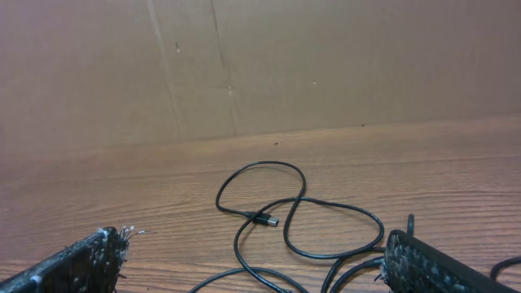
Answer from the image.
Sideways distance, fingertips to the plug near <266, 220>, in cm? No need to be exact. Say it as you would aloud.
Answer:
one centimetre right
How far past the fingertips, in the pointing direction, is the plug near <266, 220>, in cm? No need to be exact. Say it as you would aloud.
Answer:
twenty-one centimetres
